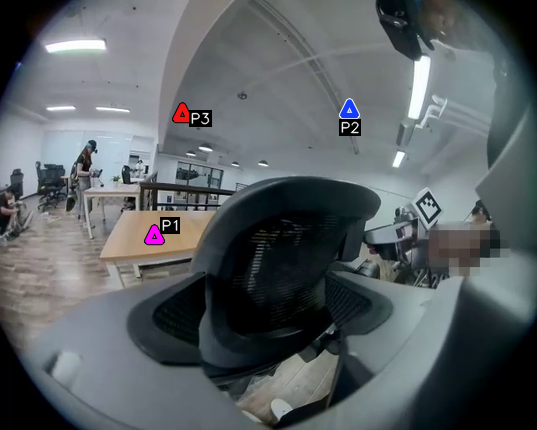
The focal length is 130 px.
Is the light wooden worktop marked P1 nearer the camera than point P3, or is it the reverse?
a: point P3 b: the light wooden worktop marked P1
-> b
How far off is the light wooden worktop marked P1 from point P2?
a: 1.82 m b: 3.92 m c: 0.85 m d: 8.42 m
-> b
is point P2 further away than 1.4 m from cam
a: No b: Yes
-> b
